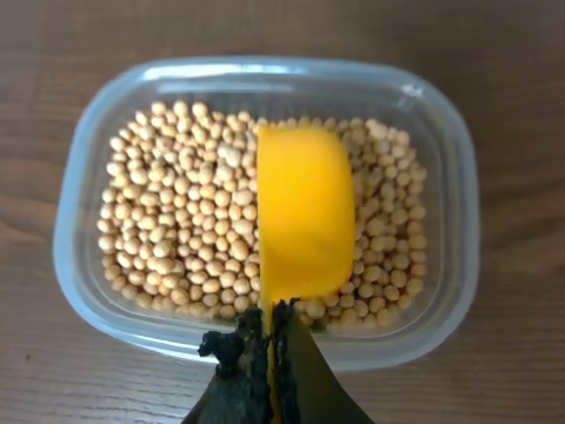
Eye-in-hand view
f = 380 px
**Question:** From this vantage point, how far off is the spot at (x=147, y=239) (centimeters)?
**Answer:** 15.7cm

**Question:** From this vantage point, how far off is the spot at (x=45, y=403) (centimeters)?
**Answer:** 19.9cm

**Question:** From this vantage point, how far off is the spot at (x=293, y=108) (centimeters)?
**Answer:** 17.4cm

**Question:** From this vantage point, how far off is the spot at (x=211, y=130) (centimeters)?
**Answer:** 17.4cm

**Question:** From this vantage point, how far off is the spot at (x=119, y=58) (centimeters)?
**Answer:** 24.5cm

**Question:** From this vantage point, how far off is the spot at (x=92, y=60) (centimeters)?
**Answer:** 24.5cm

